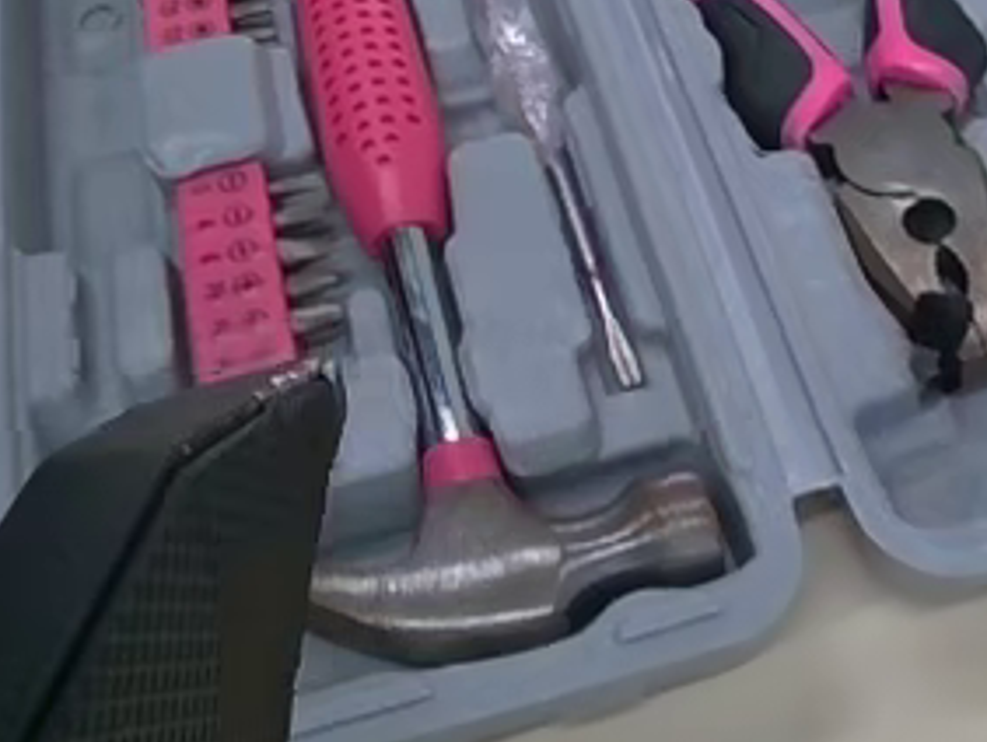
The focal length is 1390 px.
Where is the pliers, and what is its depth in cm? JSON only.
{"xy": [915, 190], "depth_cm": 24.0}
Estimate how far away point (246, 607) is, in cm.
8.2
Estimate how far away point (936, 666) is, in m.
0.209
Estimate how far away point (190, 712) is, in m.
0.073
